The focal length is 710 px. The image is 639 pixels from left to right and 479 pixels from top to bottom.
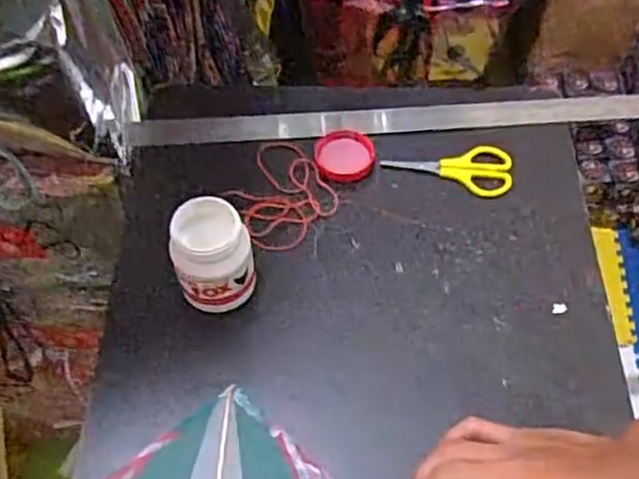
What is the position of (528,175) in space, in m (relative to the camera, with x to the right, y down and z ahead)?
(0.184, -0.056, 0.618)

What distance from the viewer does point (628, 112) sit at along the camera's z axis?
655 mm

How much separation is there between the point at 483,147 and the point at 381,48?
2.431 feet

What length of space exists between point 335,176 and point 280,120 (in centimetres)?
8.6

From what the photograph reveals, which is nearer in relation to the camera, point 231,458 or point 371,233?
point 231,458

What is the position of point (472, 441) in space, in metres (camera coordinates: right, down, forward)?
(0.102, 0.135, 0.465)

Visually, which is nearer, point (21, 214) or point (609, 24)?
point (21, 214)

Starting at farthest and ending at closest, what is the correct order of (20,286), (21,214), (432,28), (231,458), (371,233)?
(432,28), (20,286), (21,214), (371,233), (231,458)

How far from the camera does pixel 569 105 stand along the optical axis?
656mm

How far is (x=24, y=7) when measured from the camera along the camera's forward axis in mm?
540

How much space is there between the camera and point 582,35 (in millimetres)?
1384

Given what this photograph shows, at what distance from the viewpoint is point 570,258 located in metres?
0.57

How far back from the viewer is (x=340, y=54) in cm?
143.6

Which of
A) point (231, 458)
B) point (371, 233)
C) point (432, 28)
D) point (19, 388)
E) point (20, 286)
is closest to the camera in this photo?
point (231, 458)

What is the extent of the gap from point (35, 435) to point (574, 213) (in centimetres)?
88.3

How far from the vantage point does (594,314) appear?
0.54 metres

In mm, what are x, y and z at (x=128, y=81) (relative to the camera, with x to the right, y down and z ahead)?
(-179, -149, 670)

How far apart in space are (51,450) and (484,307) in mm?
817

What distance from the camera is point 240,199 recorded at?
24.05 inches

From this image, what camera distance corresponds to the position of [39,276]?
2.550 feet

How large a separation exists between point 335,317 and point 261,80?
33.84 inches

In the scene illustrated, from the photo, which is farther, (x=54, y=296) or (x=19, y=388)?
(x=19, y=388)

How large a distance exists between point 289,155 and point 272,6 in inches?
31.40
